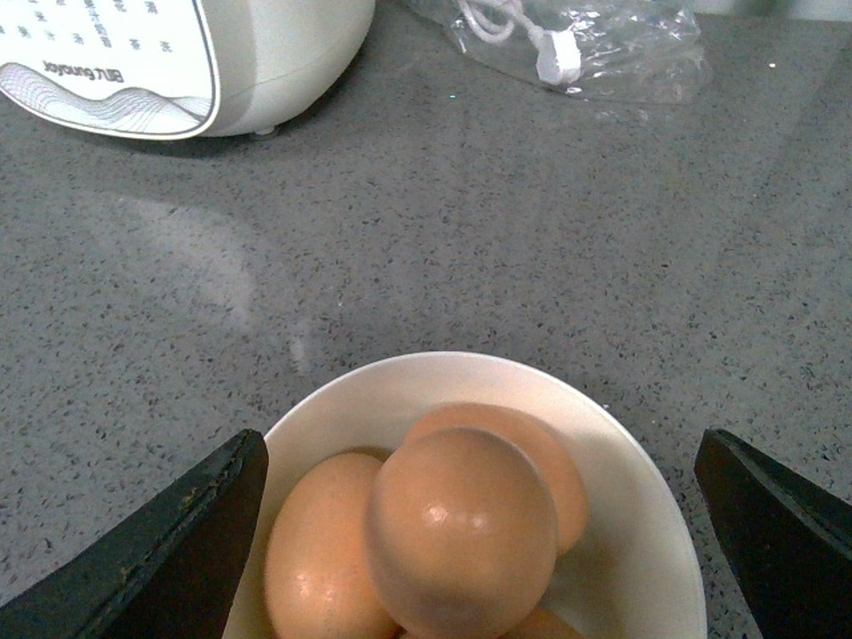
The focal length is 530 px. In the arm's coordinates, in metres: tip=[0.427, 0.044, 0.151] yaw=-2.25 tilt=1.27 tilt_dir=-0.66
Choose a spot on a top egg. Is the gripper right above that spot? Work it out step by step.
Top egg: pixel (461, 531)
Spot straight below the gripper: (468, 444)
Offset right in the image: about -0.002 m
Offset up in the image: about -0.015 m
Image right, in the arm's axes = (cos(yaw), sin(yaw)) = (cos(-2.25), sin(-2.25)) = (-0.628, -0.778)
Image up, in the arm's axes = (-sin(yaw), cos(yaw)) = (0.778, -0.628)
Move = offset right * image right + offset up * image up = -0.002 * (-0.628, -0.778) + (-0.015) * (0.778, -0.628) = (-0.010, 0.011) m
Target = tip + move = (0.427, 0.044) + (-0.010, 0.011) = (0.417, 0.055) m
Length of the move = sqrt((-0.010)^2 + 0.011^2) = 0.015 m
Lined up (within 0.02 m)? 0.015 < 0.02, so yes
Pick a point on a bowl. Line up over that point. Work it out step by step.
Bowl: pixel (627, 481)
Spot straight below the gripper: (468, 444)
Offset right in the image: about 0.044 m
Offset up in the image: about 0.014 m, ignoring height (the point only appears below the landing spot because of the viewpoint)
Image right, in the arm's axes = (cos(yaw), sin(yaw)) = (cos(-2.25), sin(-2.25)) = (-0.628, -0.778)
Image up, in the arm's axes = (-sin(yaw), cos(yaw)) = (0.778, -0.628)
Move = offset right * image right + offset up * image up = 0.044 * (-0.628, -0.778) + 0.014 * (0.778, -0.628) = (-0.017, -0.043) m
Target = tip + move = (0.427, 0.044) + (-0.017, -0.043) = (0.410, 0.001) m
Length of the move = sqrt((-0.017)^2 + (-0.043)^2) = 0.046 m
Already lined up (within 0.02 m)? 0.046 >= 0.02, so no
